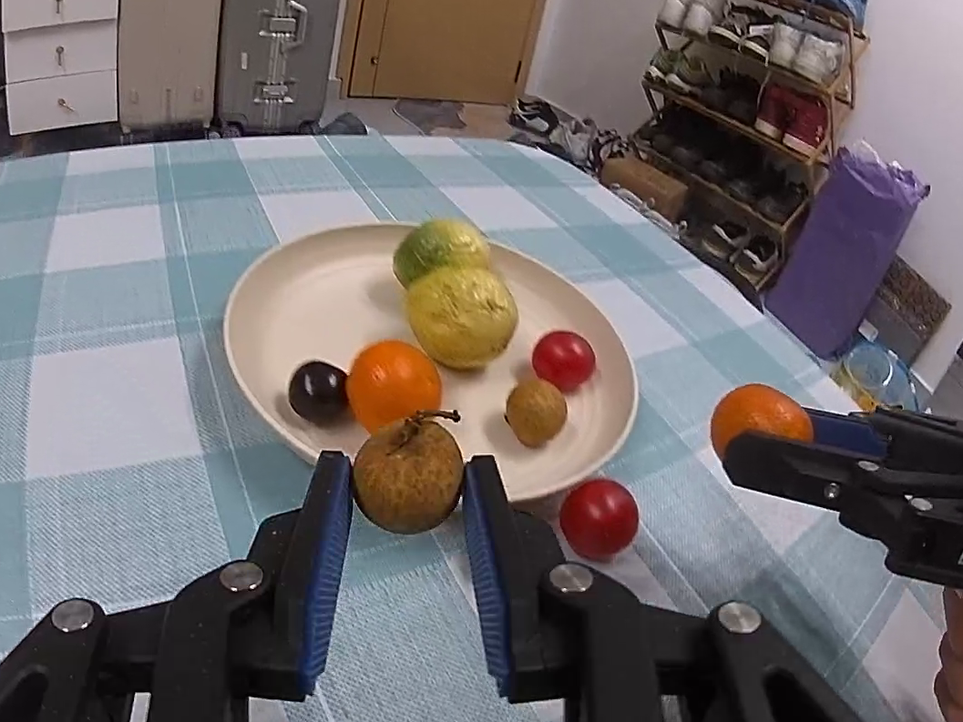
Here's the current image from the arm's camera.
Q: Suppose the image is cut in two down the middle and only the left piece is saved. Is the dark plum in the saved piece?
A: yes
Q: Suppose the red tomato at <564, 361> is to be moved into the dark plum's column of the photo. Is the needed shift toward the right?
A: no
